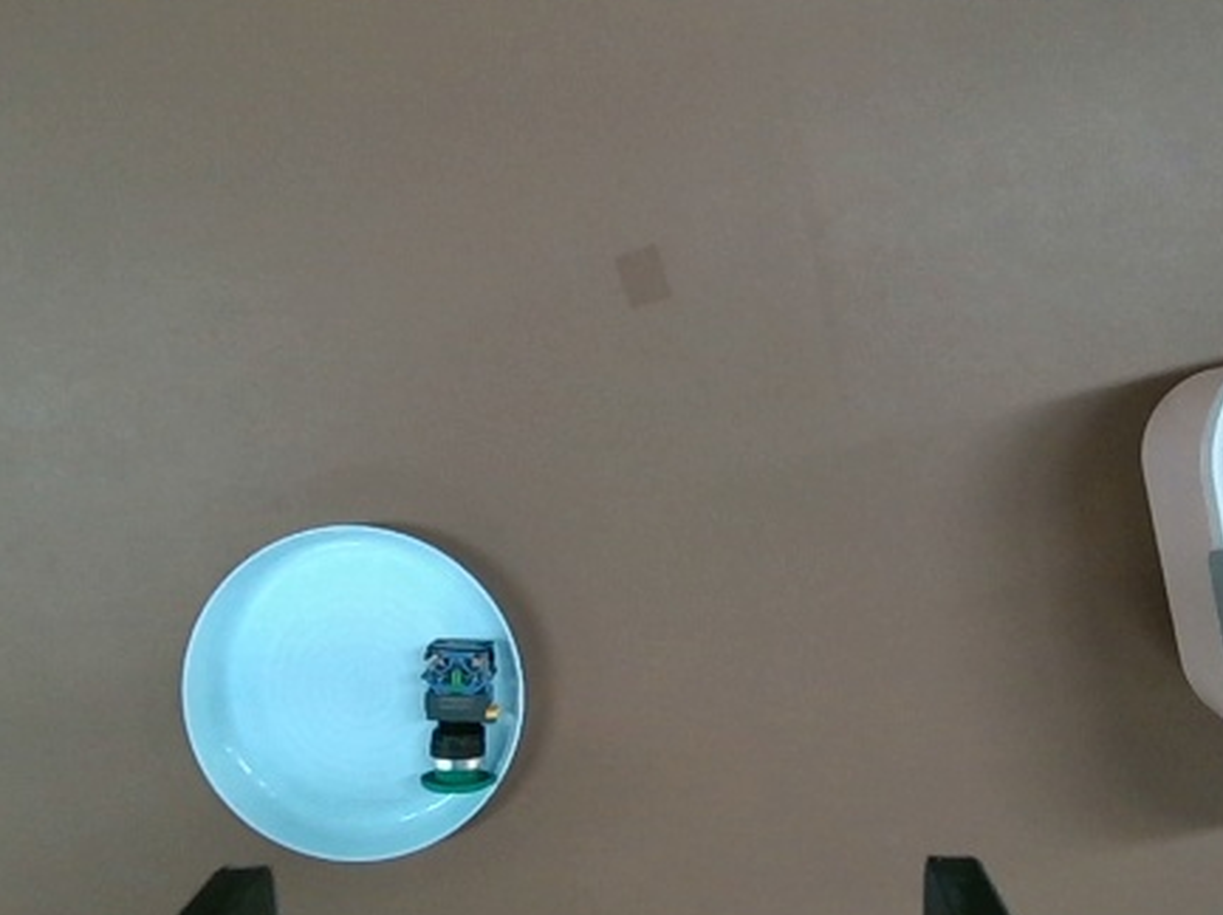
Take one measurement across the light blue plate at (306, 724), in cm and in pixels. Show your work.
True size ≈ 18.2 cm
Edge pixels: (353, 526), (353, 859)
Size in pixels = 859 − 526 = 333 px
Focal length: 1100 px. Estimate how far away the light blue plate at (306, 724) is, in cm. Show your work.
Distance = focal length × true size / size in pixels = 1100 × 18.2 / 333 = 60.1 cm
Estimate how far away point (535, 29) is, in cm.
58.6
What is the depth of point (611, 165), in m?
0.590
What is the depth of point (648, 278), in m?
0.593
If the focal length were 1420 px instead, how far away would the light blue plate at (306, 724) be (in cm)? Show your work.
Distance = focal length × true size / size in pixels = 1420 × 18.2 / 333 = 77.6 cm
